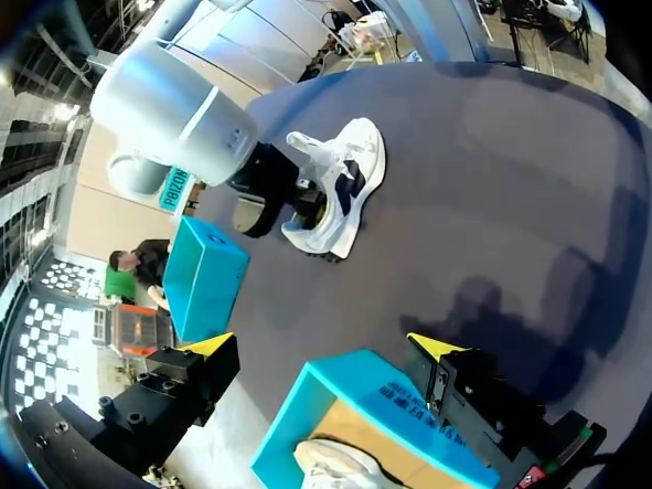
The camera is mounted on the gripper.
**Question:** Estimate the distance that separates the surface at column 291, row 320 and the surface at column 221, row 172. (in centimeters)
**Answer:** ~34.9 centimeters

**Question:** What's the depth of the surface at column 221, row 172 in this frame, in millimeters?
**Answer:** ~222 millimeters

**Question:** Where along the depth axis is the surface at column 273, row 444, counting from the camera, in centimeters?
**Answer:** ~27.1 centimeters

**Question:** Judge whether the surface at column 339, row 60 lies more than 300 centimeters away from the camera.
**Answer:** no

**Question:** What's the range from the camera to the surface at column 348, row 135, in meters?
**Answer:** ~0.413 meters

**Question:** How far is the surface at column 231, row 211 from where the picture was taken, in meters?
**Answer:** ~0.778 meters

